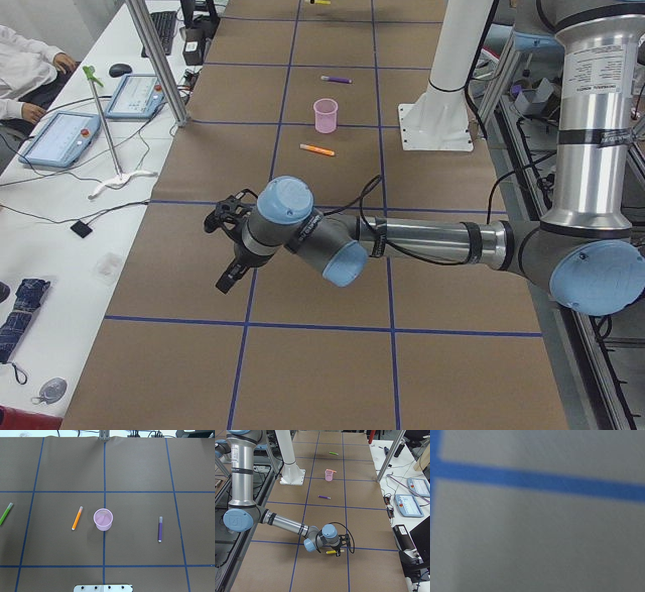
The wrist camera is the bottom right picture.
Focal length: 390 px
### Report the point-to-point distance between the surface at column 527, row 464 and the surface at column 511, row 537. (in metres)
0.042

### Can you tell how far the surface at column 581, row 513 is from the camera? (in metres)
0.213

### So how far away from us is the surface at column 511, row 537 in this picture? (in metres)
0.209

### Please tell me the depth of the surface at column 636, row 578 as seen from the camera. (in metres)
0.206

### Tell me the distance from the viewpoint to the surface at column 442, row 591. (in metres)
0.204

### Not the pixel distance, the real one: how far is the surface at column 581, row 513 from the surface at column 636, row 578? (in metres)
0.046

